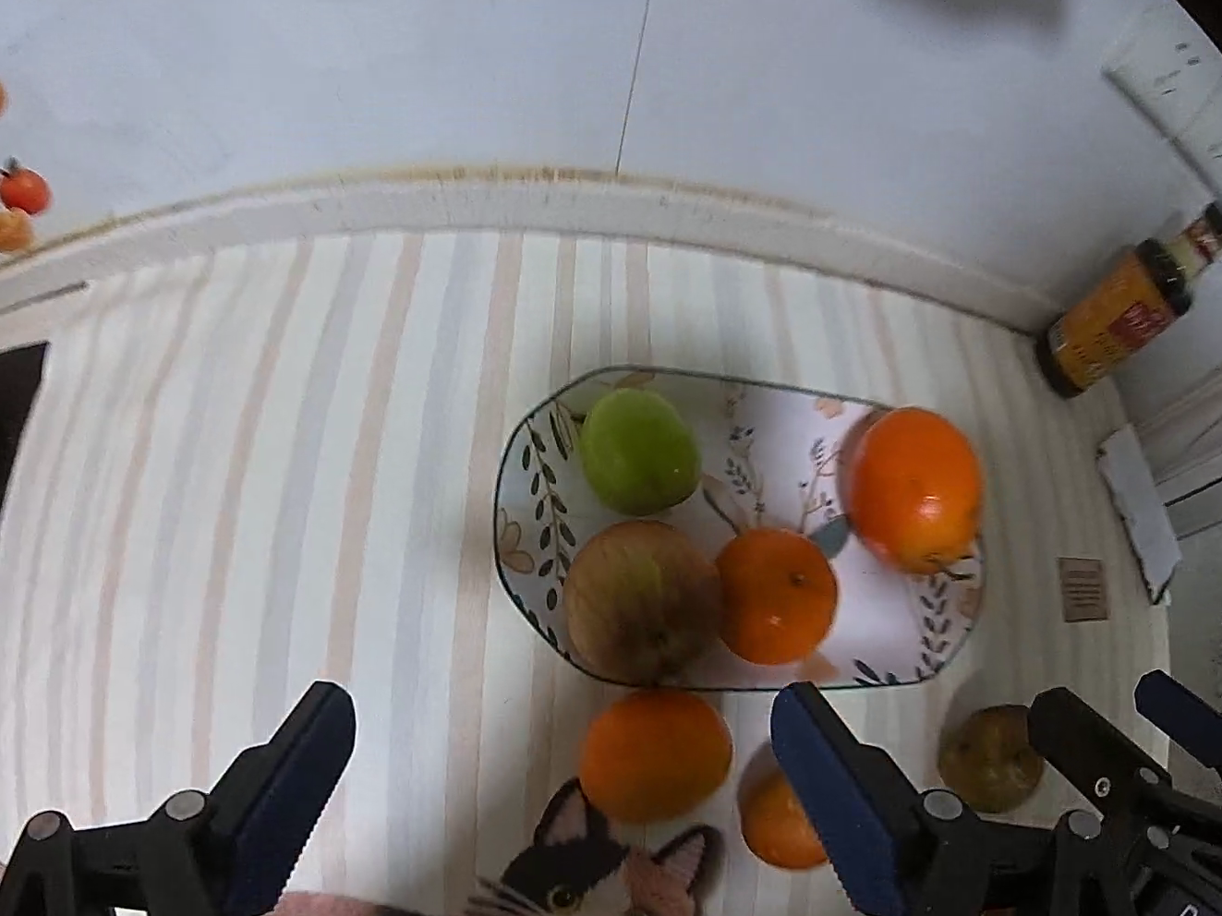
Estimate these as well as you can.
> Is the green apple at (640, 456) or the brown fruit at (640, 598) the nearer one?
The brown fruit
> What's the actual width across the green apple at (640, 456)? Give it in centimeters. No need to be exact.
Approx. 5 cm
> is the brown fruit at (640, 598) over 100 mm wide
No
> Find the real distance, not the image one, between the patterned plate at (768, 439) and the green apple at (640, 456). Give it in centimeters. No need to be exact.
Approx. 10 cm
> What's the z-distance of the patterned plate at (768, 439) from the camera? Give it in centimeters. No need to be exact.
Approx. 29 cm
